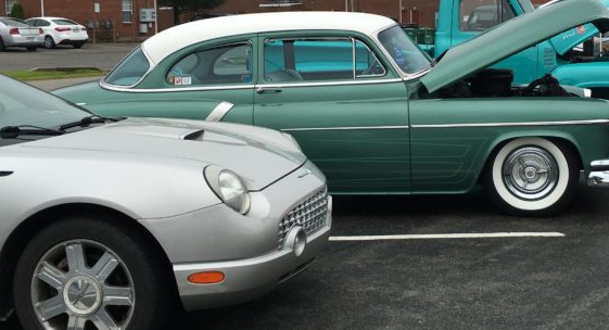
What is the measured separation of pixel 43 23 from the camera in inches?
1580

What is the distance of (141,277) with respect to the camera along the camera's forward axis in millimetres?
3917

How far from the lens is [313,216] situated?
4.55 m

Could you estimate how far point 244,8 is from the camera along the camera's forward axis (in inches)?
2787

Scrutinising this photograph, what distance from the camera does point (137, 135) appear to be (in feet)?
15.2

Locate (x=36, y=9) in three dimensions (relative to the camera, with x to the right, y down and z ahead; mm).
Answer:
(-14637, -8506, 48377)

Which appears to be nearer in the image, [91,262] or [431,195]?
[91,262]

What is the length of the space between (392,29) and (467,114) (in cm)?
120

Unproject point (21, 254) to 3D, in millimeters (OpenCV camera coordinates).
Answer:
(-1298, 410, 4061)

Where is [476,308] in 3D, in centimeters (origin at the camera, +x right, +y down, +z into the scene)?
(93, 78, 475)

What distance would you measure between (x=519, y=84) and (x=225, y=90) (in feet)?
13.6

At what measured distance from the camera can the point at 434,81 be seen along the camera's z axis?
266 inches

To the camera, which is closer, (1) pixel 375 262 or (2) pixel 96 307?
(2) pixel 96 307

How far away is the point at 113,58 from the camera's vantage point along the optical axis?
1358 inches

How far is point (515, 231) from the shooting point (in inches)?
256

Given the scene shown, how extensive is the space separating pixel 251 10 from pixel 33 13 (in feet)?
80.8

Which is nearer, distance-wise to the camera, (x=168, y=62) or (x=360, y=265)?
(x=360, y=265)

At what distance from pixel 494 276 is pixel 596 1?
281 centimetres

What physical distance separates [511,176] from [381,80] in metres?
1.27

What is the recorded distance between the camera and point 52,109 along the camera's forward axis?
5142mm

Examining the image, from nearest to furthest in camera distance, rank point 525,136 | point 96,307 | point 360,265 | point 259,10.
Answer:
1. point 96,307
2. point 360,265
3. point 525,136
4. point 259,10

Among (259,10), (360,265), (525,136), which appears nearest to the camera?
(360,265)

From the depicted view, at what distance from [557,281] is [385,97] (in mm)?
2243
